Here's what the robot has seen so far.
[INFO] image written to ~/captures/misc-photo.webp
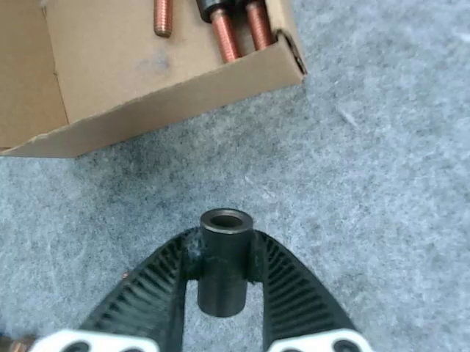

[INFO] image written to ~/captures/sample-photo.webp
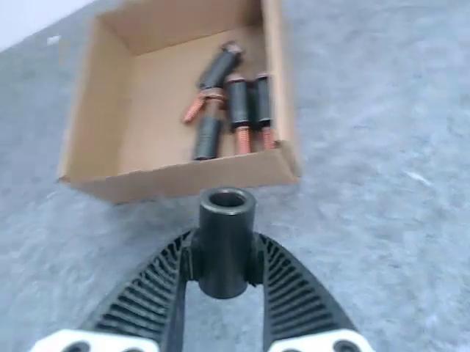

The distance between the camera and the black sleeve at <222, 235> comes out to 11 cm.
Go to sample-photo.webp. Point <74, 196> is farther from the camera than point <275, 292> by 18 cm.
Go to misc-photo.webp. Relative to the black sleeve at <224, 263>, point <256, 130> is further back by 6 cm.
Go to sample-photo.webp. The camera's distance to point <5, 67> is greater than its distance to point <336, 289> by 21 cm.
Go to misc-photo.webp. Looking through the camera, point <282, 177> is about 16 cm away.
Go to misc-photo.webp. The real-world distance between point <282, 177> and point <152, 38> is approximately 11 cm.
